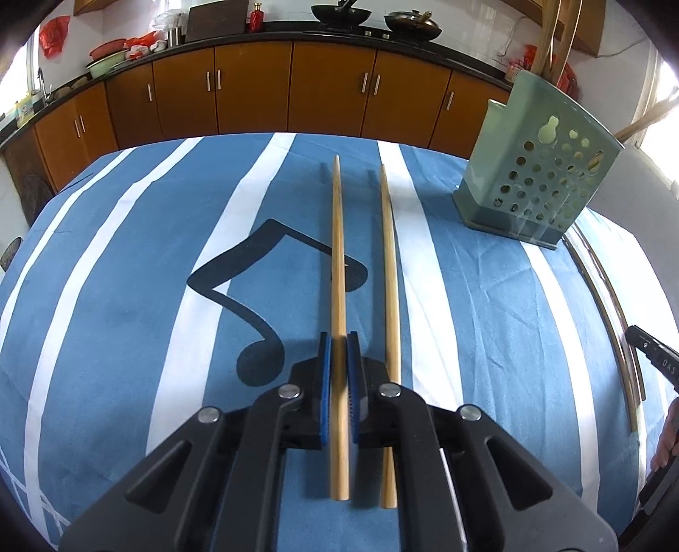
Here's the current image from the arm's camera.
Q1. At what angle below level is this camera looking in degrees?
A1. 52 degrees

